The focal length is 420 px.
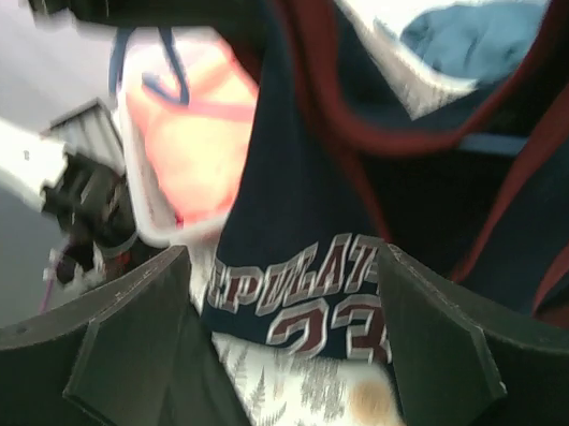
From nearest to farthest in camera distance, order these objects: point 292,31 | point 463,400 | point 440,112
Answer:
point 463,400 → point 292,31 → point 440,112

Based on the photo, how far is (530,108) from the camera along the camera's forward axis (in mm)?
172

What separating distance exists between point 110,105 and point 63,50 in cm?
12.5

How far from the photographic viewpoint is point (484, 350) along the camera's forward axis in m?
0.07

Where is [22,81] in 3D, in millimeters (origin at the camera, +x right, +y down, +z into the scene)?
(-421, -212, 666)

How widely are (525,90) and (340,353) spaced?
32.2 cm

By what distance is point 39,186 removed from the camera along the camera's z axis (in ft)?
1.45

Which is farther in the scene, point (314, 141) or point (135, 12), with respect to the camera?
point (314, 141)

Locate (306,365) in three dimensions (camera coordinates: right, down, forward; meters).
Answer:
(0.023, 0.159, 0.445)

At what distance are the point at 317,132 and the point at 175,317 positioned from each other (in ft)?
0.38

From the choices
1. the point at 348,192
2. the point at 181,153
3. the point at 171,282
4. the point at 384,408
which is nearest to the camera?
the point at 171,282

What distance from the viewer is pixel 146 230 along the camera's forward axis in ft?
1.48

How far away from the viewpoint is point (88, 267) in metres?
0.57

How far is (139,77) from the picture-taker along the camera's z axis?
605 millimetres

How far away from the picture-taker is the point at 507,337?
0.227 feet

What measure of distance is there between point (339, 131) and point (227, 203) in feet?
0.98

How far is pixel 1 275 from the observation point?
0.60 meters

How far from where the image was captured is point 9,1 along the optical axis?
0.59 meters

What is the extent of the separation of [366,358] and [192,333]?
0.655 ft

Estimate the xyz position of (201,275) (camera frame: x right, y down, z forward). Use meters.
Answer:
(-0.104, 0.077, 0.529)

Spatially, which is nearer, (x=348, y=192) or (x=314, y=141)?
(x=314, y=141)

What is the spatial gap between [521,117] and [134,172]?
1.420 feet

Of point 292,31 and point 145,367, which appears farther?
point 292,31
